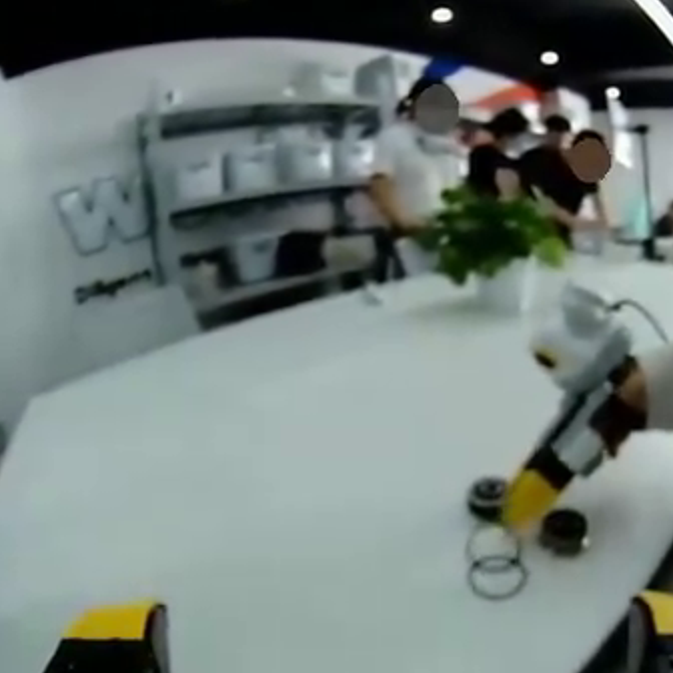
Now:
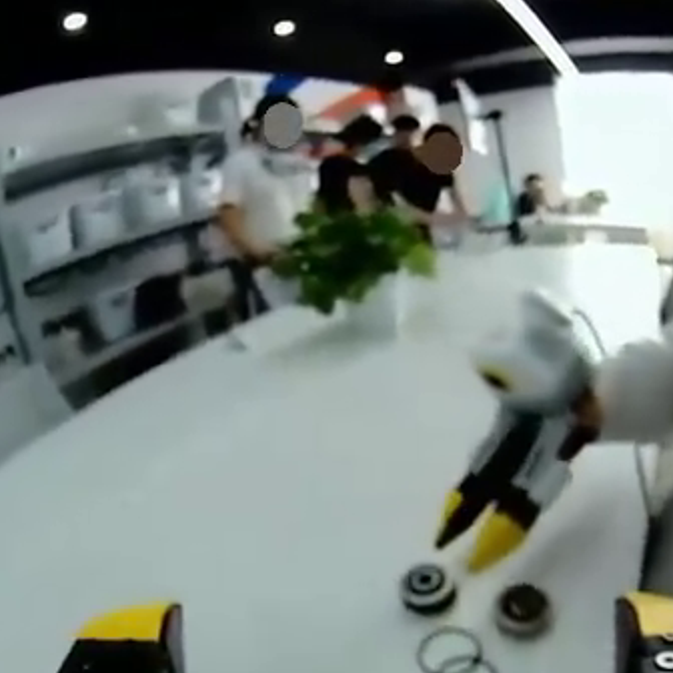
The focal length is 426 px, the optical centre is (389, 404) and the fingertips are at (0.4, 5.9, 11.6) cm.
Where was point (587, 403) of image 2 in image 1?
[626, 380]
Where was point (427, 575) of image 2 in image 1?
[494, 485]
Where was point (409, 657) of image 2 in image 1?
[458, 550]
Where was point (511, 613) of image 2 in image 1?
[552, 529]
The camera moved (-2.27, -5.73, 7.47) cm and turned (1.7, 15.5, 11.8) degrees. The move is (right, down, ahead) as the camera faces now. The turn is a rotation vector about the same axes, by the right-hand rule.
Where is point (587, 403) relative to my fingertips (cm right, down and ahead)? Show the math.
In image 1: (626, 380)
Lens distortion: too large to triangulate
Depth by eye ≈ 28.3 cm
Right of the camera ≈ 14.3 cm
Down from the camera ≈ -0.1 cm
Offset = (right, down, depth) - fingertips = (14.3, -0.1, 28.3) - (0.4, 5.9, 11.6) = (13.9, -6.0, 16.7) cm
Would the fingertips close on that exact spot? no
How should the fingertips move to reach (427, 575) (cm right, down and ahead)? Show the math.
In image 1: (494, 485)
Lens distortion: too large to triangulate
Depth by eye ≈ 30.7 cm
Right of the camera ≈ 2.9 cm
Down from the camera ≈ 13.1 cm
Offset = (right, down, depth) - fingertips = (2.9, 13.1, 30.7) - (0.4, 5.9, 11.6) = (2.5, 7.2, 19.1) cm
Would the fingertips close on that exact spot? no
